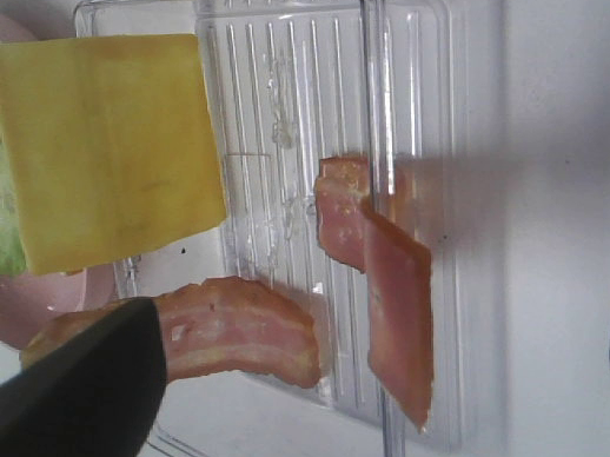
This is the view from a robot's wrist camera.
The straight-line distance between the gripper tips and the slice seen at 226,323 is 0.17 meters.
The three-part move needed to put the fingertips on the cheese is 0.10 meters left, 0.01 meters up and 0.12 meters forward.
